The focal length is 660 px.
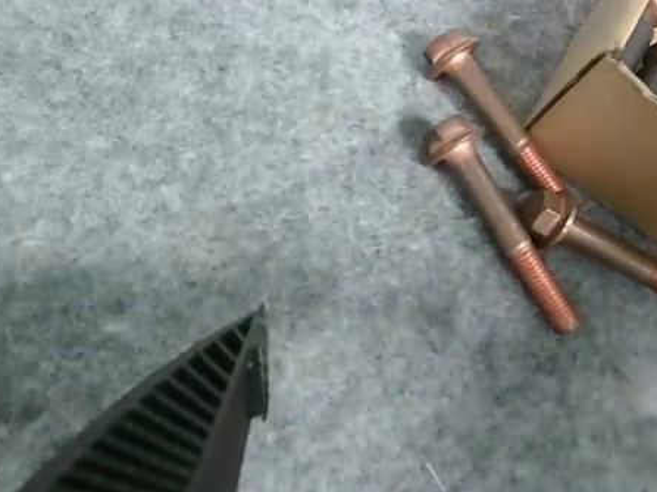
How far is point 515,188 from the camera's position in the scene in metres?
0.21

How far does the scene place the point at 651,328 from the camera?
0.21m

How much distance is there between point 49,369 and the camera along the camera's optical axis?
150 millimetres

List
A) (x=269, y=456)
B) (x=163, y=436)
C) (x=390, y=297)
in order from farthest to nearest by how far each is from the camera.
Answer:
(x=390, y=297) > (x=269, y=456) > (x=163, y=436)

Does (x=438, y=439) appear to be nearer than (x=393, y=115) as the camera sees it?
Yes

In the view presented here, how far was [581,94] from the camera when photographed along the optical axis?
0.20 metres

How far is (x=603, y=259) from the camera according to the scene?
20.7 centimetres

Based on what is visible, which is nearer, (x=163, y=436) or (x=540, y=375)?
(x=163, y=436)

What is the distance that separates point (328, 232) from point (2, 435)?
9.4cm

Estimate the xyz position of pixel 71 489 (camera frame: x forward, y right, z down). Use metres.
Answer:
(0.084, -0.032, 0.031)

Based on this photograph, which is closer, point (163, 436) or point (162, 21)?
point (163, 436)

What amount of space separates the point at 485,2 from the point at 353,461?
175 millimetres

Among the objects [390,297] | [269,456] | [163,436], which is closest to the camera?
[163,436]

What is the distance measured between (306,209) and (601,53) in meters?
0.09

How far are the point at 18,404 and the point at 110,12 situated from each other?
0.12 meters

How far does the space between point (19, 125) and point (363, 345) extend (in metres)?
0.11

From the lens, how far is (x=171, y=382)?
10.7 centimetres

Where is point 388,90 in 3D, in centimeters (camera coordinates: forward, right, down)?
(21.6, 2.0, -5.1)

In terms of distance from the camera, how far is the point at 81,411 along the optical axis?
149mm

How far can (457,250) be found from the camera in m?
0.20

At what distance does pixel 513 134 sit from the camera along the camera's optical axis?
0.21m

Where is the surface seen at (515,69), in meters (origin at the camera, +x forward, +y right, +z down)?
(0.238, 0.067, -0.063)

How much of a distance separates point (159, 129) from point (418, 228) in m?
0.08
